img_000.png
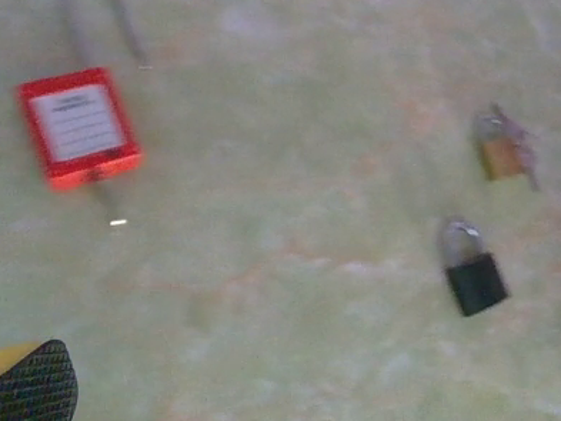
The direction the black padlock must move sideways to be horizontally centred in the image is left.
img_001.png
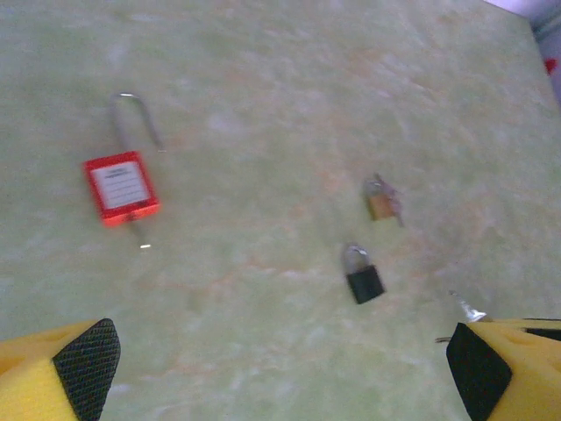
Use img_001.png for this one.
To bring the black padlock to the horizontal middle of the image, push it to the left.
